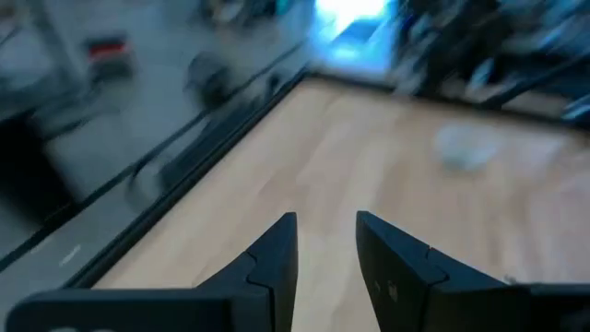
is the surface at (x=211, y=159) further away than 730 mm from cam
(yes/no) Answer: No
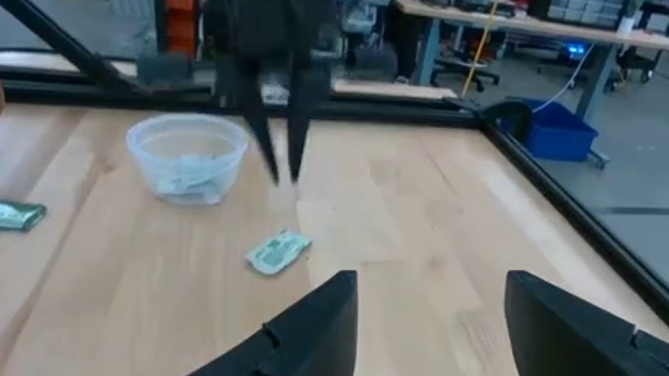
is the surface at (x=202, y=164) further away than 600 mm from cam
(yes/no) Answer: No
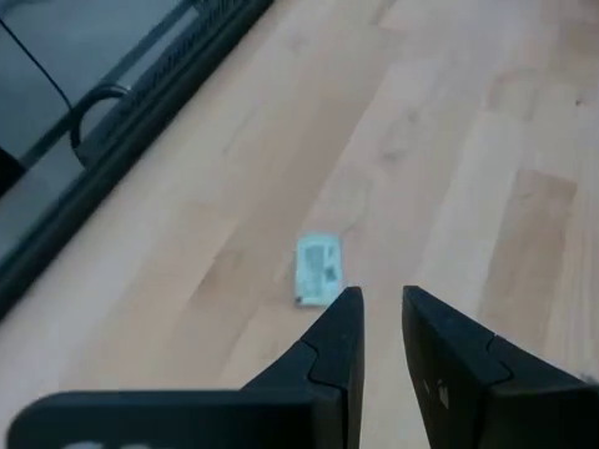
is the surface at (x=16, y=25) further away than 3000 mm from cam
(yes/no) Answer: No
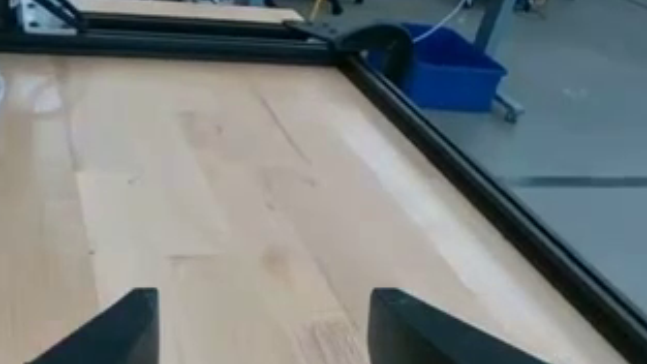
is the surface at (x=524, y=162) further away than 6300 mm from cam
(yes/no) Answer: No
